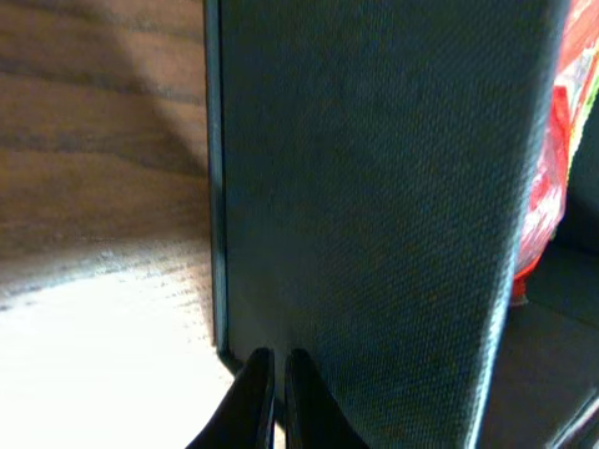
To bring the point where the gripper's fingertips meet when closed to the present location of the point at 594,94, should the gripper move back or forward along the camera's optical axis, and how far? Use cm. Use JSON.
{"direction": "forward", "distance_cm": 8.8}

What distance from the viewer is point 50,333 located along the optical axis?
9.7 centimetres

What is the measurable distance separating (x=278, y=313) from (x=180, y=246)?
36 millimetres

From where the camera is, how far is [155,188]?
10.3 centimetres

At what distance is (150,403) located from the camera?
121 millimetres

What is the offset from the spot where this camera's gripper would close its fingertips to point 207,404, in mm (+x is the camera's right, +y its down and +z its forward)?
(-25, 27, 40)

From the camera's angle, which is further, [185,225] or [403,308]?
[185,225]

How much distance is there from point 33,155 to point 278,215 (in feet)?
0.179

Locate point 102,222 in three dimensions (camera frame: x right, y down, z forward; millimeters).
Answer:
(-48, 0, 97)

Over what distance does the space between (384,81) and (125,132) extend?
0.065 meters

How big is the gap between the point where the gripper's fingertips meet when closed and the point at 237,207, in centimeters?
4.0

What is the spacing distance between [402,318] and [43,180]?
0.080 m

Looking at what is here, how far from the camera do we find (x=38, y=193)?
0.283 ft

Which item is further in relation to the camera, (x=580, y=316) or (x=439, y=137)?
(x=580, y=316)

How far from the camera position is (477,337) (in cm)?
5.5

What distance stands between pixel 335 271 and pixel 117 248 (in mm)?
59

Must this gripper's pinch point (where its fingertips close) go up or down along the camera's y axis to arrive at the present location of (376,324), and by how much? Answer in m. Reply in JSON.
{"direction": "up", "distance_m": 0.017}

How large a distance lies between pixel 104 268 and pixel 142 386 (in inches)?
1.60

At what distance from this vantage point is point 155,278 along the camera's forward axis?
110 mm

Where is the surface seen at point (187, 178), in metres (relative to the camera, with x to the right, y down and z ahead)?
(-0.030, -0.012, 0.108)

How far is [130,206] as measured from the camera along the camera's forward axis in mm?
100

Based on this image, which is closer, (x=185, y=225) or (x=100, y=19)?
(x=100, y=19)

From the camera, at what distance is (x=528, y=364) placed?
0.129 meters

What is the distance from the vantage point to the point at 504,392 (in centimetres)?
11.7

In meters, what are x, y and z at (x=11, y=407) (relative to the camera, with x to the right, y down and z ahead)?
(-0.072, 0.046, 0.096)

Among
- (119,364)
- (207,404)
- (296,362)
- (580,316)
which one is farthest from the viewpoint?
(580,316)

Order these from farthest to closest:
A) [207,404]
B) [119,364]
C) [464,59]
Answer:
[207,404] → [119,364] → [464,59]
